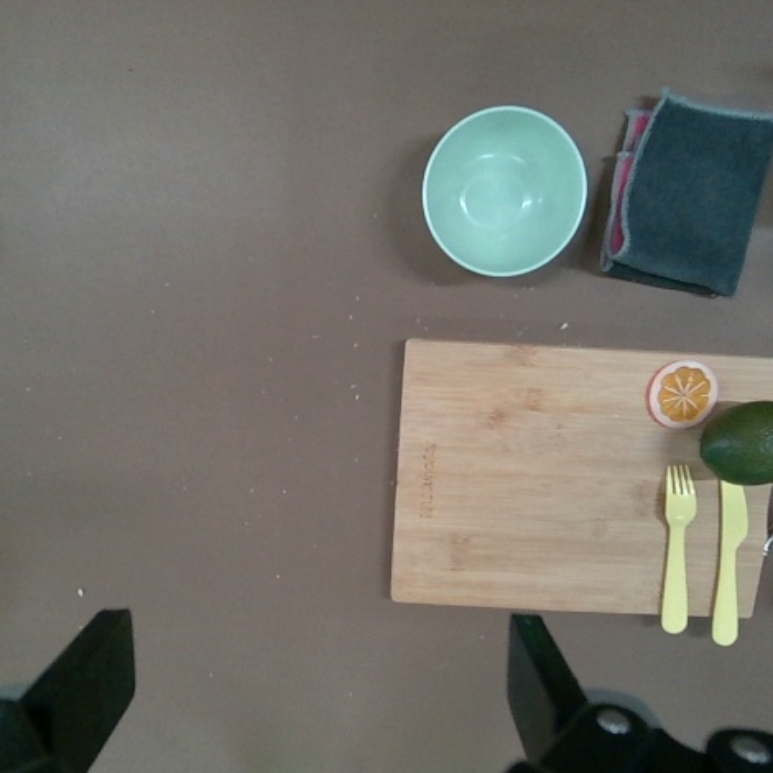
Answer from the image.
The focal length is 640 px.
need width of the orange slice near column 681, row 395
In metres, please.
~0.056 m
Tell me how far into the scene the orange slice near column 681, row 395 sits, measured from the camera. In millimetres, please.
~522 mm
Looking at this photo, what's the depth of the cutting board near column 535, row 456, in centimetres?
~54.0 cm
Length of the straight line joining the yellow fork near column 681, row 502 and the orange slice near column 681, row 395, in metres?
~0.091 m
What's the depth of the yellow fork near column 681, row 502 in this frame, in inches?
~21.1 in
